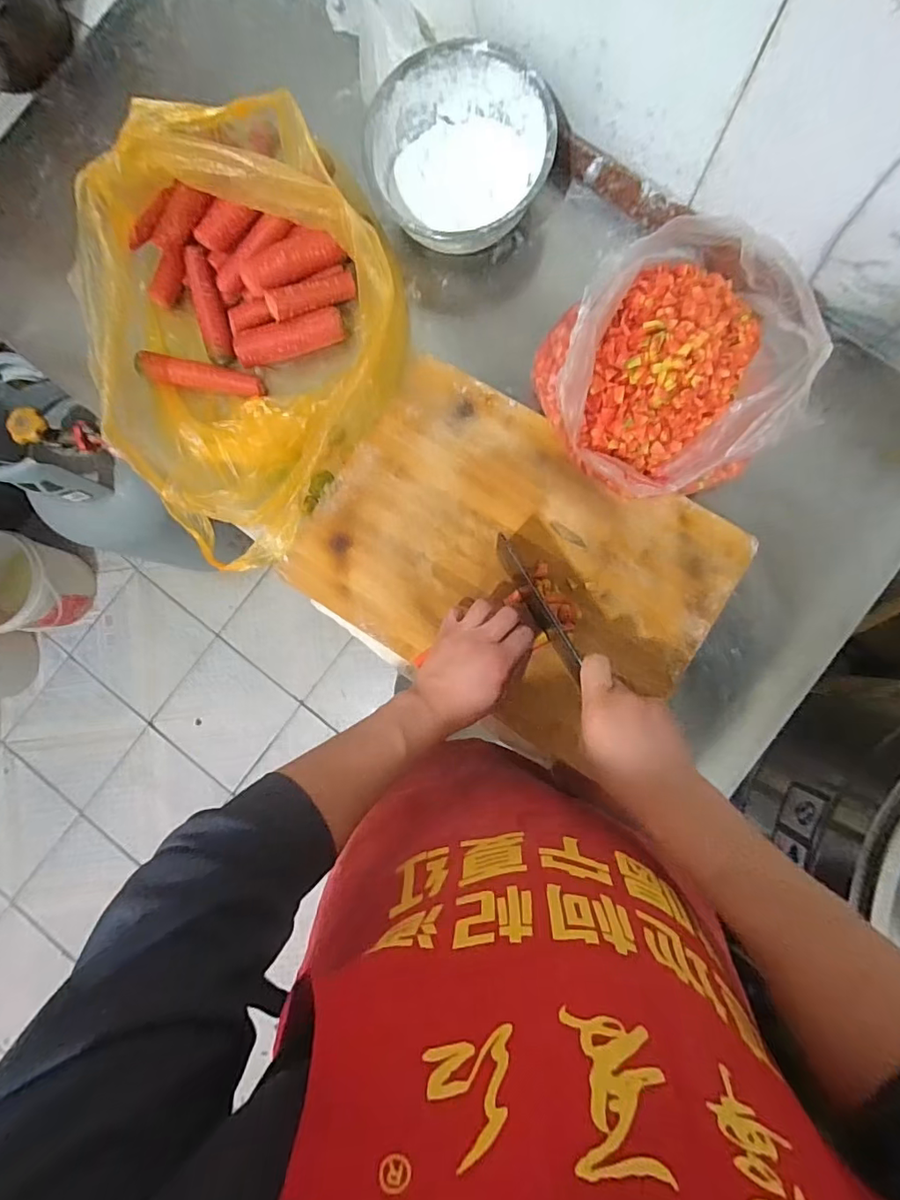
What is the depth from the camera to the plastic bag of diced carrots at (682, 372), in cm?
50.8
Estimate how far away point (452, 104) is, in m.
0.53
